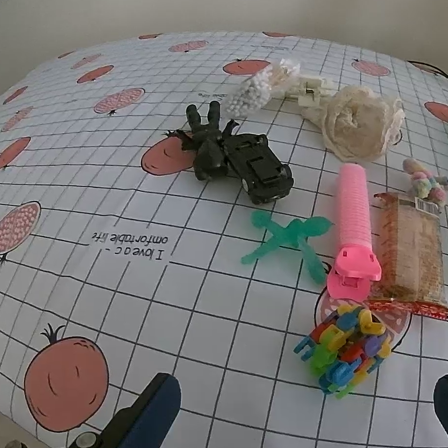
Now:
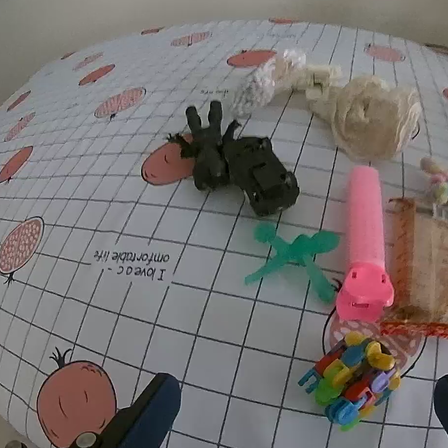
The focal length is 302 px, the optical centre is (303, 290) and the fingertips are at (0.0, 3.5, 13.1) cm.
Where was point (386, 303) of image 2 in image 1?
[375, 278]
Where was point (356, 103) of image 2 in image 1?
[346, 109]
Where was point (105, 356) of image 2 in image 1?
[100, 331]
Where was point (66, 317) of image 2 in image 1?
[60, 295]
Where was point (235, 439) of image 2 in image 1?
[231, 412]
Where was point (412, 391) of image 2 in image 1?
[401, 366]
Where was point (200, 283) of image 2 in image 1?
[198, 263]
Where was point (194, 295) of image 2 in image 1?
[192, 274]
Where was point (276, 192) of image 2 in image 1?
[272, 182]
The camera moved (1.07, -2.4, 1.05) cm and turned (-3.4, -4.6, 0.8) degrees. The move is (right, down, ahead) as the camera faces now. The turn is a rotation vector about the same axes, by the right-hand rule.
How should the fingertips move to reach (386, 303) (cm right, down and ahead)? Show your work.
In image 1: (375, 278)
Lens distortion: small
With the camera's turn undone = (375, 278) rotated by (3.4, 4.6, -0.8) degrees = (401, 258)
Disparity in y = 258 - 303 = -45 px
Pixels from centre = 258 - 290 = -32 px
Depth = (focal length * move down - pixels from centre * move ahead) / disparity = (302 * (-2.4) - (-32) * 1.05) / (-45) = (-724.8 - (-33.6)) / (-45) = -691.2 / (-45) = 15.4 cm
Right of the camera ~ 4.4 cm
Down from the camera ~ 0.7 cm
Offset = (right, down, depth) - fingertips = (4.4, 0.7, 15.4) - (0.0, 3.5, 13.1) = (4.4, -2.8, 2.3) cm
Between the fingers? no
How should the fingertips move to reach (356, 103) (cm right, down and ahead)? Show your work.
In image 1: (346, 109)
Lens distortion: large, but it mostly cancels out here
With the camera's turn undone = (346, 109) rotated by (3.4, 4.6, -0.8) degrees = (370, 80)
Disparity in y = 80 - 103 = -23 px
Pixels from centre = 80 - 290 = -210 px
Depth = (focal length * move down - pixels from centre * move ahead) / disparity = (302 * (-2.4) - (-210) * 1.05) / (-23) = (-724.8 - (-220.5)) / (-23) = -504.3 / (-23) = 21.9 cm
Right of the camera ~ 4.6 cm
Down from the camera ~ -15.9 cm
Offset = (right, down, depth) - fingertips = (4.6, -15.9, 21.9) - (0.0, 3.5, 13.1) = (4.6, -19.4, 8.8) cm
Between the fingers? no
